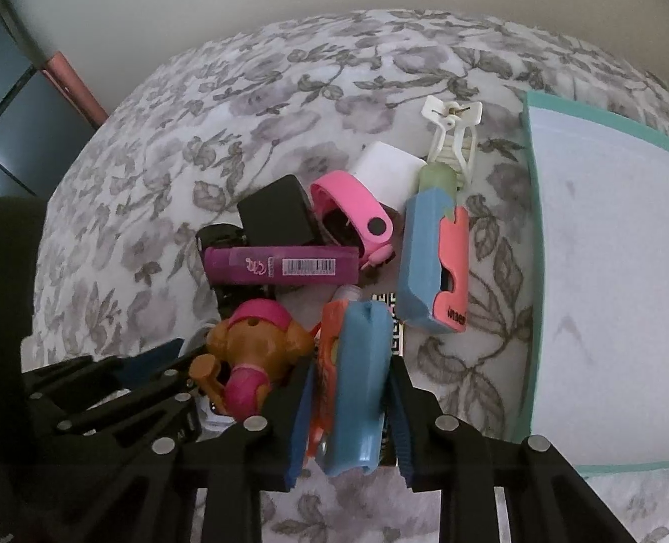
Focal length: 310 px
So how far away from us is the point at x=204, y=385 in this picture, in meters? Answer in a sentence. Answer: Looking through the camera, the point at x=204, y=385 is about 0.112 meters away.
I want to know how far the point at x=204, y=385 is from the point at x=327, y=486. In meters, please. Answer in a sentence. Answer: The straight-line distance between the point at x=204, y=385 and the point at x=327, y=486 is 0.082 meters.
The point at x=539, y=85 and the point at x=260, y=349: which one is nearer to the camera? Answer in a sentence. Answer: For the point at x=539, y=85 versus the point at x=260, y=349, closer to the camera is the point at x=260, y=349.
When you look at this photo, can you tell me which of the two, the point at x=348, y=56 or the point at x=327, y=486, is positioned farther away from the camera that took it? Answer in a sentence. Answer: Of the pair the point at x=348, y=56 and the point at x=327, y=486, the one farther out is the point at x=348, y=56.
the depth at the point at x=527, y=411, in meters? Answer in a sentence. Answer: Looking through the camera, the point at x=527, y=411 is about 0.098 meters away.
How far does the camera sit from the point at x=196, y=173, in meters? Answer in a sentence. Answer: The camera sees the point at x=196, y=173 at a depth of 0.269 meters.
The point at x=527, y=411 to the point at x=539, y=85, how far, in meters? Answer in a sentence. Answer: Taking depth into account, the point at x=527, y=411 and the point at x=539, y=85 are 0.282 meters apart.
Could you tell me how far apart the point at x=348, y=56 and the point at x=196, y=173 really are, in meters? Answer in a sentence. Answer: The Euclidean distance from the point at x=348, y=56 to the point at x=196, y=173 measures 0.216 meters.
